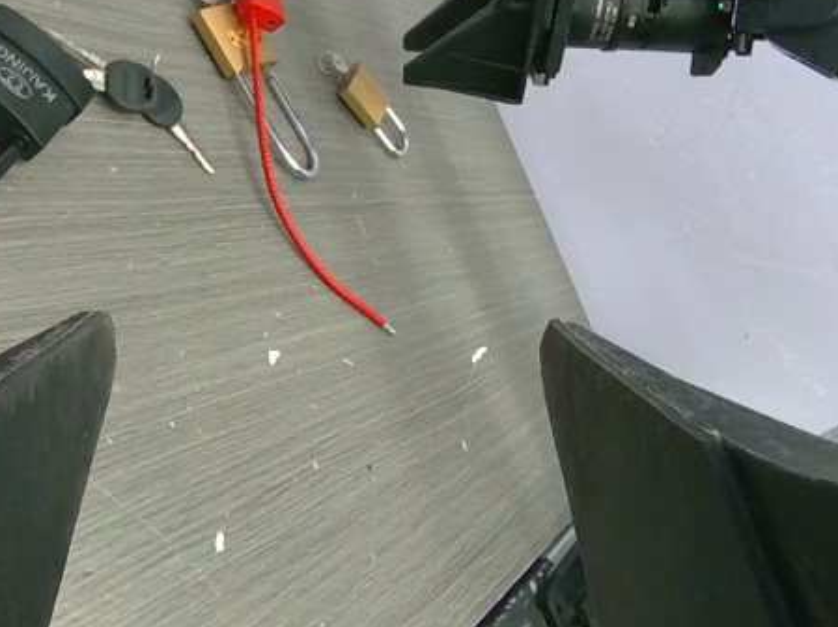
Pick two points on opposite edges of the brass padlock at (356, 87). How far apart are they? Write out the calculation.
True size ≈ 10.7 cm
Edges: (329, 50), (406, 153)
Size in pixels = √((406 − 329)² + (153 − 50)²) = 129 px
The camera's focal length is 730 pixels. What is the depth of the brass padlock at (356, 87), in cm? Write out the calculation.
Depth = focal length × true size ÷ size in pixels = 730 × 10.7 ÷ 129 = 60.6 cm
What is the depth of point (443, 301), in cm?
57.6
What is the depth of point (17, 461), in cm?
10.3
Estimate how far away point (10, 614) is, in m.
0.102
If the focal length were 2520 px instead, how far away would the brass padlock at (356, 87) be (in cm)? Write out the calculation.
Depth = focal length × true size ÷ size in pixels = 2520 × 10.7 ÷ 129 = 209.0 cm
